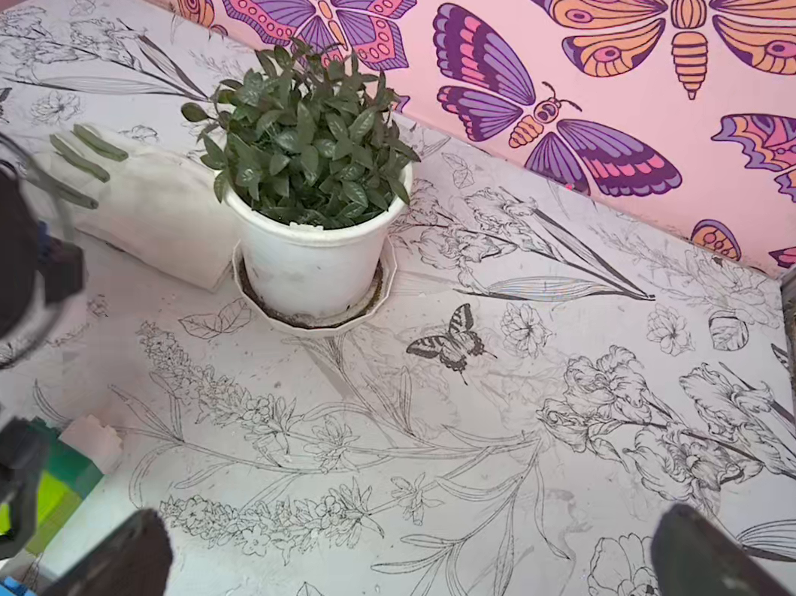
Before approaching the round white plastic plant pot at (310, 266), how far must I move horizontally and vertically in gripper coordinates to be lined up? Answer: The gripper should go 8.7 centimeters to the left and 11.5 centimeters down.
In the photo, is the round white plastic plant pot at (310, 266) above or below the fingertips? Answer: In the photo, the round white plastic plant pot at (310, 266) is above the fingertips.
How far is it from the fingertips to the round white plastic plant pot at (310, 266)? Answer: I estimate 34.6 centimeters.
